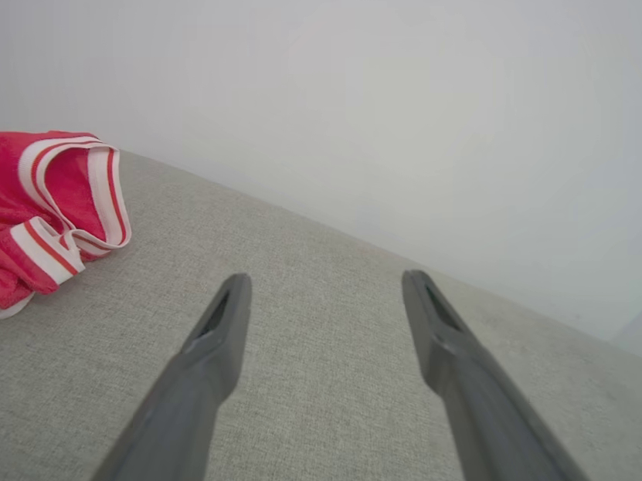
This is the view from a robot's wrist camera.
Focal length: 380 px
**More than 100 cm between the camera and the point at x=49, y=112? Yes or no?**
no

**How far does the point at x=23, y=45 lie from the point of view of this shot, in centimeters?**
53.2

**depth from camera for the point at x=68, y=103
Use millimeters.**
571

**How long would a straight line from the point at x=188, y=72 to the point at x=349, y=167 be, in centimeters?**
27.8

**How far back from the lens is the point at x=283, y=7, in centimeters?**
49.7

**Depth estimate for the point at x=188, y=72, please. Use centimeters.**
54.5

